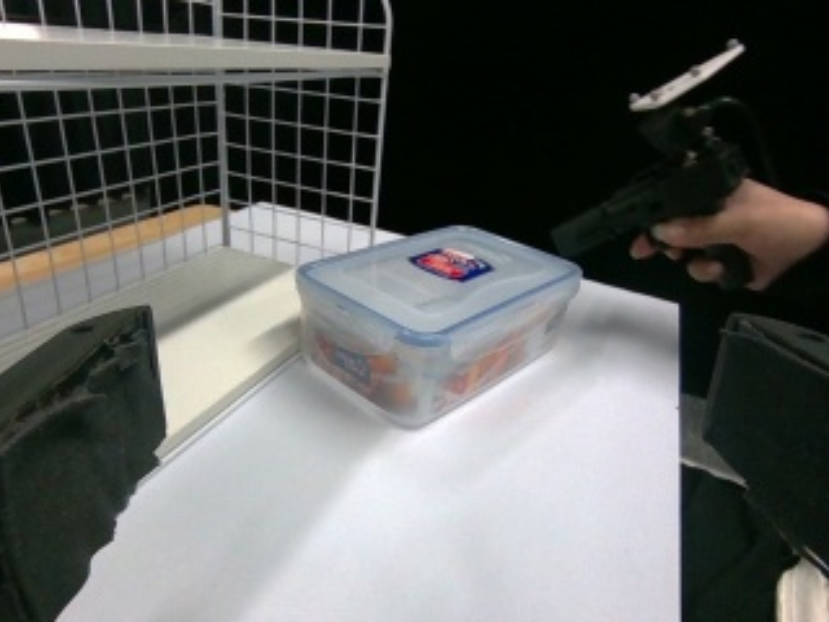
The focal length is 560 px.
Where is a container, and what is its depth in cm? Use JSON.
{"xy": [436, 317], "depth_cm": 32.6}
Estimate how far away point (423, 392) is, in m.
0.315
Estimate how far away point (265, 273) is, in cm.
49.4
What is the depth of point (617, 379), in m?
0.414
